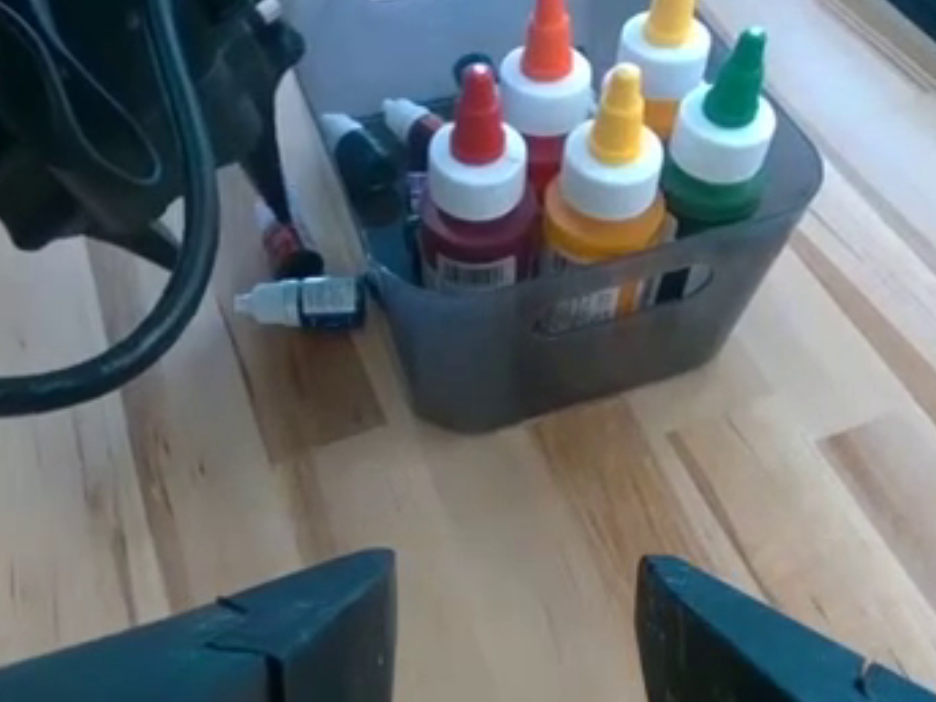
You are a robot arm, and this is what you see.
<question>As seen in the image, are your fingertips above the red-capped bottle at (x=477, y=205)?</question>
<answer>No.</answer>
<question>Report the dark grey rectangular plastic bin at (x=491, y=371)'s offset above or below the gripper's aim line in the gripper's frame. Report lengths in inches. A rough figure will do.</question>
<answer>Down: 1 in.</answer>
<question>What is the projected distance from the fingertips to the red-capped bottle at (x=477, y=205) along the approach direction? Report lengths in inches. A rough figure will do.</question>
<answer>6 in.</answer>
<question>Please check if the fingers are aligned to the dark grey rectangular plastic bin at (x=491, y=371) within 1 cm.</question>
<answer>No.</answer>
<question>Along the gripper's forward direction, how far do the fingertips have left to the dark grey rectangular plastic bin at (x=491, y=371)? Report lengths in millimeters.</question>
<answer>173 mm.</answer>
